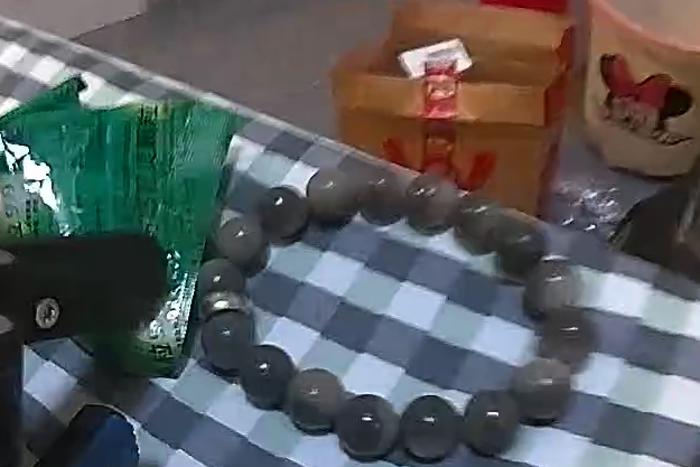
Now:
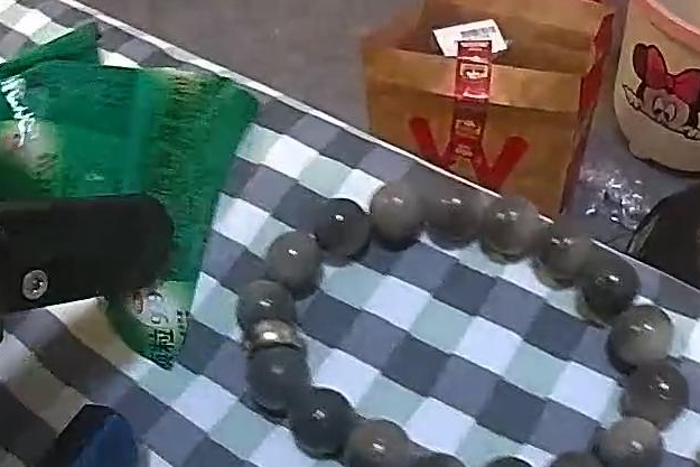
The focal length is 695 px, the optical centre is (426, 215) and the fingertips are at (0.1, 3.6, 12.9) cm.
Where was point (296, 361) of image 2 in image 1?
[244, 326]
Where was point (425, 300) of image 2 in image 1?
[358, 270]
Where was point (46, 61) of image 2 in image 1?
[31, 113]
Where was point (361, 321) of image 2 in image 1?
[303, 292]
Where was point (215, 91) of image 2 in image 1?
[187, 110]
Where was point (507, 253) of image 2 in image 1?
[432, 226]
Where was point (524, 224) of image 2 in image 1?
[443, 196]
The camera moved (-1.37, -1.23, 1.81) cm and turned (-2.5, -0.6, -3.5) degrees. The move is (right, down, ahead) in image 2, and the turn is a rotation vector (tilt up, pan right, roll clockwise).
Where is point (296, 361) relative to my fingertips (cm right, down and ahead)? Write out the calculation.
Match in image 1: (244, 326)
Lens distortion: small
With the camera's turn undone = (244, 326) rotated by (2.5, 0.6, 3.5) degrees = (247, 284)
Parallax in y = 284 - 361 = -77 px
Pixels from centre = 284 - 215 = 69 px
Depth = (focal length × move down - pixels from centre × move ahead) / parallax = (695 × (-1.23) - 69 × 1.81) / (-77) = (-854.85 - 124.89) / (-77) = -979.74 / (-77) = 12.7 cm
Right of the camera = (x - centre x) × depth / focal length = (296 - 426) × 12.7 / 695 = -2.4 cm
Down from the camera = (y - centre y) × depth / focal length = (361 - 215) × 12.7 / 695 = 2.7 cm
From the fingertips = (right, down, depth) - fingertips = (-2.4, 2.7, 12.7) - (0.1, 3.6, 12.9) = (-2.5, -0.9, -0.2) cm
If I closed now, would that point be between the fingertips? maybe
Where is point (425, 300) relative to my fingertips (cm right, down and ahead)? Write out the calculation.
Match in image 1: (358, 270)
Lens distortion: small
With the camera's turn undone = (358, 270) rotated by (2.5, 0.6, 3.5) degrees = (363, 236)
Parallax in y = 236 - 300 = -64 px
Pixels from centre = 236 - 215 = 21 px
Depth = (focal length × move down - pixels from centre × move ahead) / parallax = (695 × (-1.23) - 21 × 1.81) / (-64) = (-854.85 - 38.01) / (-64) = -892.86 / (-64) = 14.0 cm
Right of the camera = (x - centre x) × depth / focal length = (425 - 426) × 14.0 / 695 = 0.0 cm
Down from the camera = (y - centre y) × depth / focal length = (300 - 215) × 14.0 / 695 = 1.7 cm
From the fingertips = (right, down, depth) - fingertips = (0.0, 1.7, 14.0) - (0.1, 3.6, 12.9) = (-0.1, -1.9, 1.1) cm
If I closed now, would that point be between the fingertips? no
